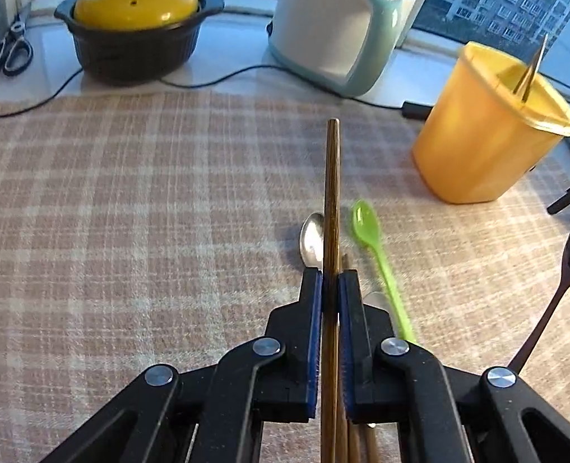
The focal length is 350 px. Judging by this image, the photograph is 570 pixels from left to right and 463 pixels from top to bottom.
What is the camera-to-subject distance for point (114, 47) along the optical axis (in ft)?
0.89

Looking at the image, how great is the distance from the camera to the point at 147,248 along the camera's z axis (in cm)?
23.8

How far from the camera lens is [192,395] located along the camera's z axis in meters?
0.07

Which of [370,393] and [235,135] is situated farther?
[235,135]

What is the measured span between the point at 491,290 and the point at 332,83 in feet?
0.95

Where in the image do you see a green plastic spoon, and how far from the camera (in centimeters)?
(374, 246), 27.9 centimeters

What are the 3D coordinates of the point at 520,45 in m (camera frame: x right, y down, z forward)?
(0.584, -0.456, 0.620)

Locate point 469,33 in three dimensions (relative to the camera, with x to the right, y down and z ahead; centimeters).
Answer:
(39.7, -42.9, 58.5)

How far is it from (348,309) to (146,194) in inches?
8.48

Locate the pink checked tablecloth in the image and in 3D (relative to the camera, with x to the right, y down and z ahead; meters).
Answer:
[101, 230], at (-0.139, 0.002, 0.235)

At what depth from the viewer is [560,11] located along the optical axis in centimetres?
51.8

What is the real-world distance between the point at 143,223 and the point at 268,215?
0.10m

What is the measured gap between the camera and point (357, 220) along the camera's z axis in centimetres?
28.4

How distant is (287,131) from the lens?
33.8 centimetres

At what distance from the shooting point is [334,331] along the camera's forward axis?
116 millimetres

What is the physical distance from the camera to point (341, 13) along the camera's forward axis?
31.2cm

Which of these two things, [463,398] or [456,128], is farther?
[456,128]

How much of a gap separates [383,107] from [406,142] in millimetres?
64

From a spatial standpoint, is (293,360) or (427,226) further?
(427,226)
